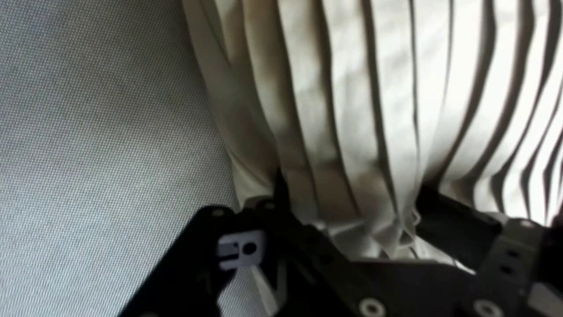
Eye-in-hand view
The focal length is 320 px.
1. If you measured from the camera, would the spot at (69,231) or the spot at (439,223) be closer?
The spot at (439,223).
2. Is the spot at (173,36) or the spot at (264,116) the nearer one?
The spot at (264,116).
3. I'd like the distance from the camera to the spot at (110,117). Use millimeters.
178 mm.
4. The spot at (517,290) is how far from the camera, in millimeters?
76 mm.
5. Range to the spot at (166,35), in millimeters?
173 mm.
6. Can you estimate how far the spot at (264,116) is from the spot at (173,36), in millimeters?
80 mm.
